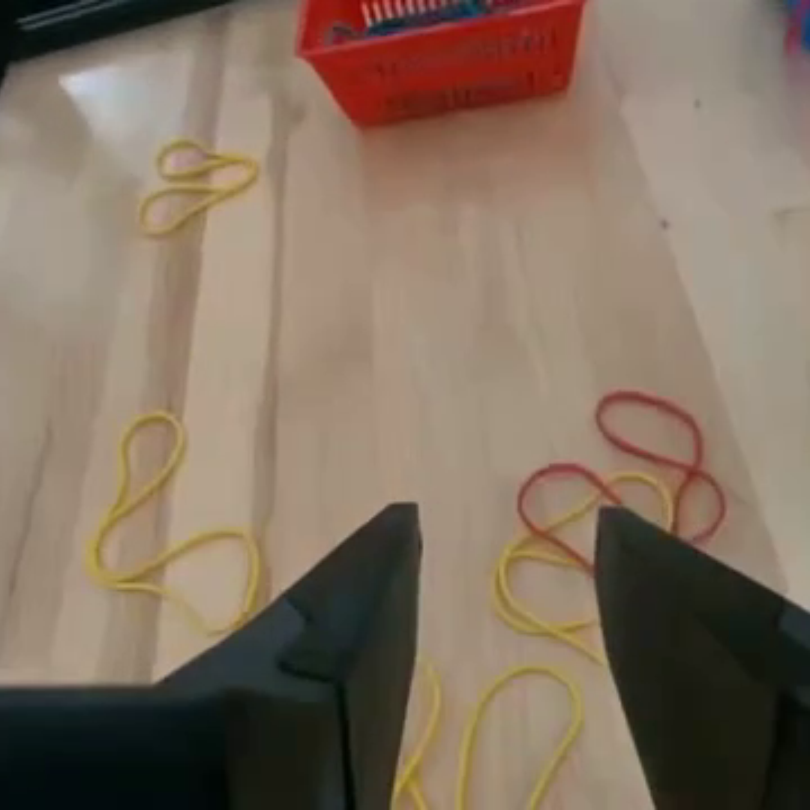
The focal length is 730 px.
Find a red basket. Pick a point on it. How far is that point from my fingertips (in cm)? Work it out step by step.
Where the fingertips would meet: at (513, 533), depth: about 10.9 cm
Red basket: at (482, 59), depth: about 37.6 cm
Ahead = object depth - fingertip depth = 37.6 - 10.9 = 26.7 cm
Right of the fingertips: about 1.0 cm
Down from the fingertips: about -20.0 cm
Total distance = sqrt(ahead^2 + right^2 + down^2) = sqrt(26.7^2 + 1.0^2 + (-20.0)^2) = 33.4 cm
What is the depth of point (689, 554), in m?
0.088
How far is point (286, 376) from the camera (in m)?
0.339
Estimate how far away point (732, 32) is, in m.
0.396
